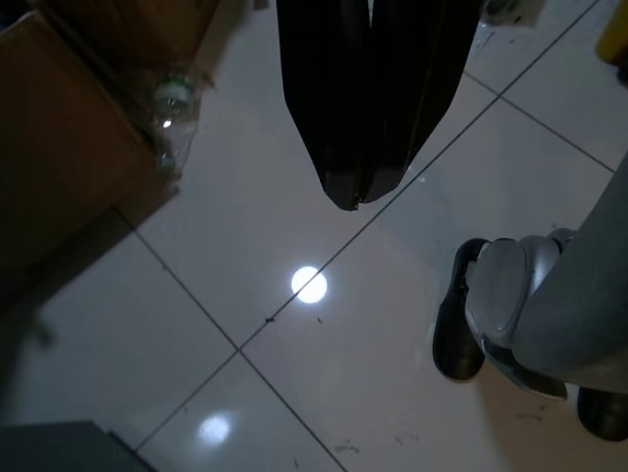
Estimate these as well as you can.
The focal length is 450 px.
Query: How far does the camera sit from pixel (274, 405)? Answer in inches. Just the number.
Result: 24.6
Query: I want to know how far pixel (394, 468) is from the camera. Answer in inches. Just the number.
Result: 23.1
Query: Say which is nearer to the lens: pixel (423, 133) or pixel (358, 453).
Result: pixel (423, 133)
